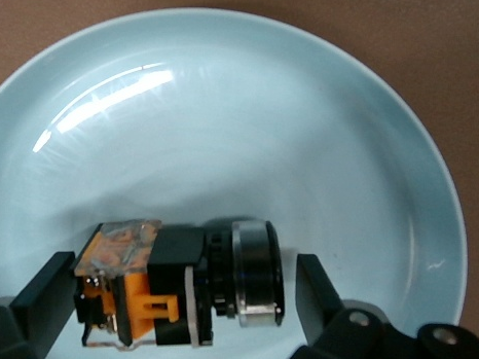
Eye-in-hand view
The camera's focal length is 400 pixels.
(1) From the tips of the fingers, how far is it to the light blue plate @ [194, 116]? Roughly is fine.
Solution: 7 cm.
